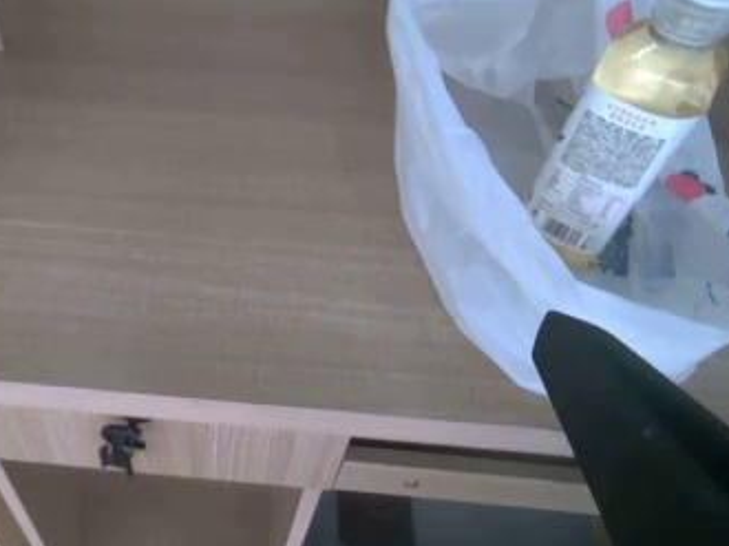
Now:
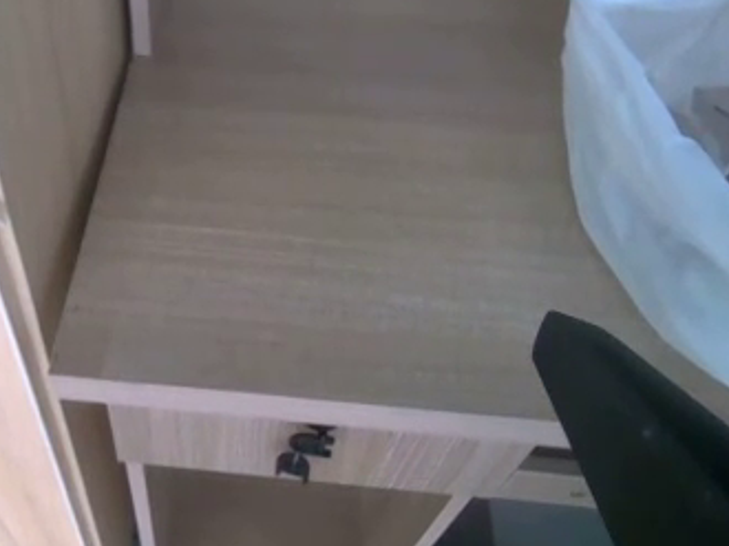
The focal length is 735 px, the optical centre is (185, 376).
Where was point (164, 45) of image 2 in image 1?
[18, 40]
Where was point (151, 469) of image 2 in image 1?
[8, 464]
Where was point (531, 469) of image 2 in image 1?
[357, 461]
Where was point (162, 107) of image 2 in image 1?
[7, 102]
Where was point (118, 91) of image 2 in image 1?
out of view
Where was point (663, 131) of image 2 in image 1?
[446, 123]
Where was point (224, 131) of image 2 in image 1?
[64, 126]
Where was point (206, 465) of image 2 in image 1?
[45, 458]
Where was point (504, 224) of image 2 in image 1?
[329, 215]
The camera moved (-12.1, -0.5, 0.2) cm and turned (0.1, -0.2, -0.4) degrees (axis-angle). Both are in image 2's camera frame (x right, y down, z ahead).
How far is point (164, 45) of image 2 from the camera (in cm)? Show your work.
Match in image 1: (18, 40)
Lens distortion: small
With the camera's turn undone = (18, 40) rotated by (-0.1, 0.2, 0.4) degrees = (23, 41)
Disparity in x = 23 - 164 = -141 px
Pixels from centre = 23 - 185 = -162 px
Depth = (focal length × move right - pixels from centre × move ahead) / disparity = (735 × (-12.1) - (-162) × 0.2) / (-141) = (-8893.5 - (-32.4)) / (-141) = -8861.1 / (-141) = 62.8 cm
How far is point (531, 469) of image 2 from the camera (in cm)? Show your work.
Match in image 1: (357, 461)
Lens distortion: small
With the camera's turn undone = (357, 461) rotated by (-0.1, 0.2, 0.4) degrees = (359, 464)
Disparity in x = 359 - 531 = -172 px
Pixels from centre = 359 - 185 = 174 px
Depth = (focal length × move right - pixels from centre × move ahead) / disparity = (735 × (-12.1) - 174 × 0.2) / (-172) = (-8893.5 - 34.8) / (-172) = -8928.3 / (-172) = 51.9 cm
